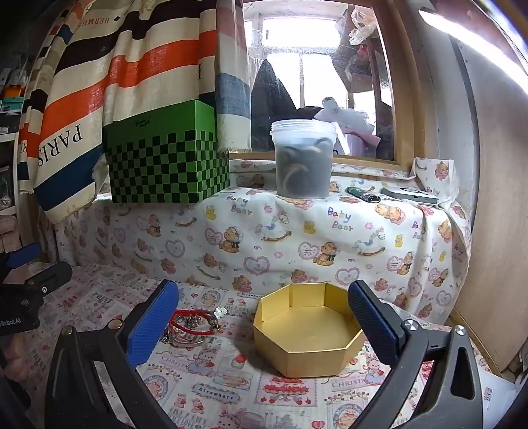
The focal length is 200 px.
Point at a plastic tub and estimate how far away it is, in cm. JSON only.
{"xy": [305, 143], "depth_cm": 24.1}
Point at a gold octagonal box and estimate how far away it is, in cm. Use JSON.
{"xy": [307, 331], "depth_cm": 21.1}
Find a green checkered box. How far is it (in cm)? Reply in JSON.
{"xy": [164, 155], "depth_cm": 23.1}
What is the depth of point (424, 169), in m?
0.282
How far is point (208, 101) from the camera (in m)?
0.312
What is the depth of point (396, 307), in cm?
24.3
